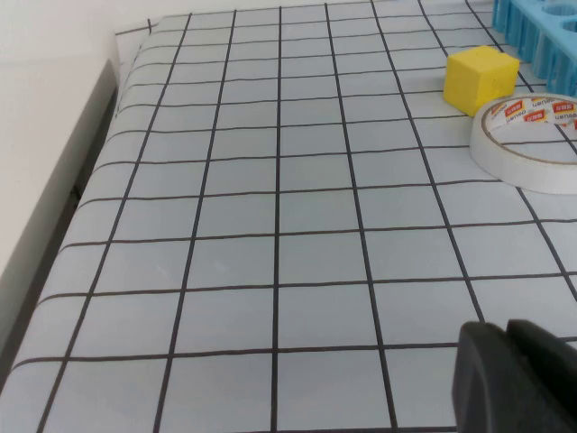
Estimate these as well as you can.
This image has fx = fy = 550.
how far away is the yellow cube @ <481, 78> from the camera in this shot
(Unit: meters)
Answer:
0.402
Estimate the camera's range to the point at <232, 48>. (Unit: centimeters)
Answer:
56.1
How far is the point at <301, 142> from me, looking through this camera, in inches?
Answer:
16.3
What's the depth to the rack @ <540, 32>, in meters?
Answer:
0.436
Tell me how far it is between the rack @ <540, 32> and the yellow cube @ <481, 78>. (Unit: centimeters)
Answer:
8.1
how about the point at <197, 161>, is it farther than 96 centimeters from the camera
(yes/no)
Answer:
no
